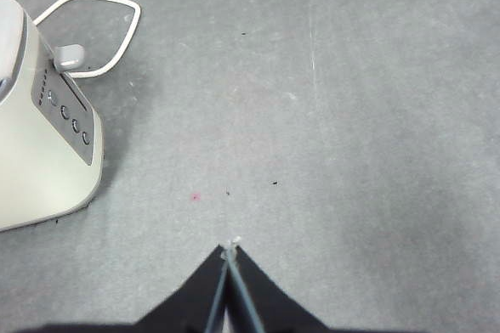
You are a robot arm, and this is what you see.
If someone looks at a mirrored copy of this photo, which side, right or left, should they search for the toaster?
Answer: right
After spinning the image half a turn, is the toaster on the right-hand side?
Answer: yes
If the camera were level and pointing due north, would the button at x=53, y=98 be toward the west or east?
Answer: west
